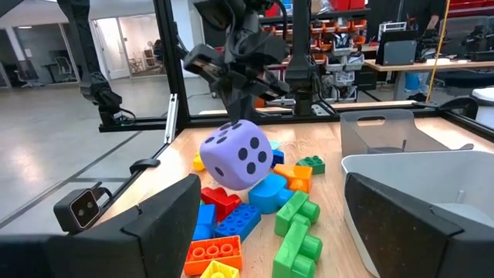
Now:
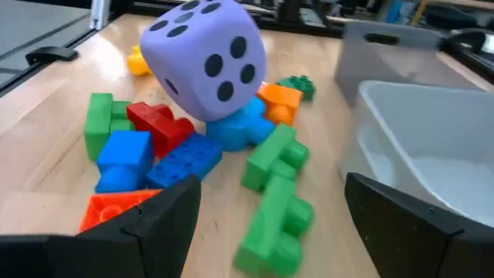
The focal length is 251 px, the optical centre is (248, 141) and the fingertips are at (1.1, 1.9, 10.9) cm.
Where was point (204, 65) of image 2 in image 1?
[237, 154]
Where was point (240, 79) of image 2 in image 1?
[258, 160]
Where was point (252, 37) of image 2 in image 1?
[261, 136]
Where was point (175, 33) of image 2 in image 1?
[220, 141]
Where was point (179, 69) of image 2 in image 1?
[224, 159]
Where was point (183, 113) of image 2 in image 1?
[231, 191]
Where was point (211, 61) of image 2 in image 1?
[241, 151]
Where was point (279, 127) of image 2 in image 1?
[296, 192]
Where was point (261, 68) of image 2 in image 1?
[269, 152]
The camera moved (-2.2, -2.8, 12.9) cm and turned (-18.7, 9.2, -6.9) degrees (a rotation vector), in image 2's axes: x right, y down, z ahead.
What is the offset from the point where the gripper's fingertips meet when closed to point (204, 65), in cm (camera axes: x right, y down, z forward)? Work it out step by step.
In image 1: (237, 154)
Lens distortion: small
With the camera's turn undone = (237, 154) rotated by (18.7, -9.2, 6.9) degrees = (198, 66)
Disparity in x = 198 - 204 = -6 px, too small to triangulate
Depth ≈ 18.0 cm
Right of the camera = (x - centre x) × depth / focal length = (204 - 248) × 18.0 / 251 = -3.2 cm
Down from the camera = (y - centre y) × depth / focal length = (65 - 141) × 18.0 / 251 = -5.5 cm
From the fingertips = (right, down, depth) - fingertips = (-3.2, -5.5, 18.0) - (1.1, 1.9, 10.9) = (-4.3, -7.4, 7.1) cm
Between the fingers? no
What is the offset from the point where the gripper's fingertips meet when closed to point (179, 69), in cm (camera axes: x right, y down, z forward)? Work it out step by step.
In image 1: (224, 159)
Lens distortion: small
With the camera's turn undone = (224, 159) rotated by (18.7, -9.2, 6.9) degrees = (184, 69)
Disparity in x = 184 - 179 = 5 px, too small to triangulate
Depth ≈ 17.4 cm
Right of the camera = (x - centre x) × depth / focal length = (179 - 248) × 17.4 / 251 = -4.8 cm
Down from the camera = (y - centre y) × depth / focal length = (69 - 141) × 17.4 / 251 = -5.0 cm
From the fingertips = (right, down, depth) - fingertips = (-4.8, -5.0, 17.4) - (1.1, 1.9, 10.9) = (-5.9, -6.9, 6.5) cm
Between the fingers? no
